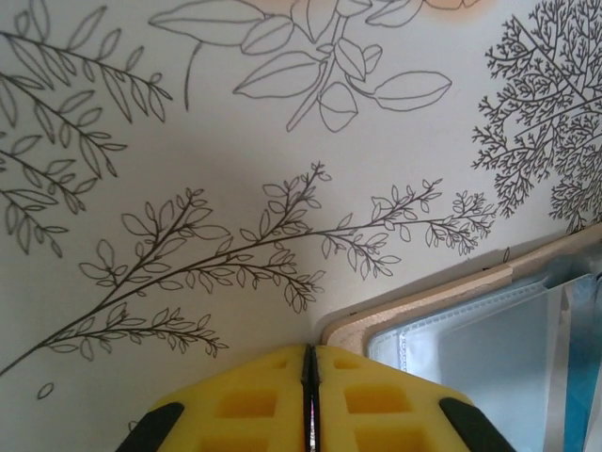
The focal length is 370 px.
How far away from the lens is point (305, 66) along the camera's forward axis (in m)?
0.07

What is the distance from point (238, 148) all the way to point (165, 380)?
0.05 metres

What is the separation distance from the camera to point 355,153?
8.2 centimetres

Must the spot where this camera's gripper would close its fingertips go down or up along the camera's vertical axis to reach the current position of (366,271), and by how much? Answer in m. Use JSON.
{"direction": "up", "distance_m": 0.023}

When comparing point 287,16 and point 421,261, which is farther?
point 421,261

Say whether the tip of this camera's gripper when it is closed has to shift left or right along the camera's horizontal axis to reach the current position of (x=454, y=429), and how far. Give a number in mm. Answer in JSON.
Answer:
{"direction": "right", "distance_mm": 21}

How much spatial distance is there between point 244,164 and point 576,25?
93 mm

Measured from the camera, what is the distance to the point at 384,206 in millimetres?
88

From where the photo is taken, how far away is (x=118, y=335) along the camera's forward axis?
75 millimetres

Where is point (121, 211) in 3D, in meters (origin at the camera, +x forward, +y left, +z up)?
(0.068, 0.034, 0.003)

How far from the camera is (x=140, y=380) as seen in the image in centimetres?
7.9

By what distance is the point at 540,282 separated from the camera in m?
0.11

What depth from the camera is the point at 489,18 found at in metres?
0.08

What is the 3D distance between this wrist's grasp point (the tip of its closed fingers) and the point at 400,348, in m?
0.02

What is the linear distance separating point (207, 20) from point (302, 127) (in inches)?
1.02

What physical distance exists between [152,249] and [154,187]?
0.040 feet

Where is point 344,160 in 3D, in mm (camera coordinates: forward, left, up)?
(81, -9, 15)

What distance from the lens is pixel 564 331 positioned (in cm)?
12.1

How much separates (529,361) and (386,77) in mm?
101

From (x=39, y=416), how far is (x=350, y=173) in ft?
0.27

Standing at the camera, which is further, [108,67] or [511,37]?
[511,37]

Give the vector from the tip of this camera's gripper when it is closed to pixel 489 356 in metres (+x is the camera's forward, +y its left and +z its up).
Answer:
(0.016, -0.054, -0.005)

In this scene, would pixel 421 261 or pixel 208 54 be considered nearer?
pixel 208 54

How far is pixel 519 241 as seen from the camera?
4.30 inches

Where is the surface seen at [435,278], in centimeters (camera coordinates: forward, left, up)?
(10.1, -3.7, -1.4)
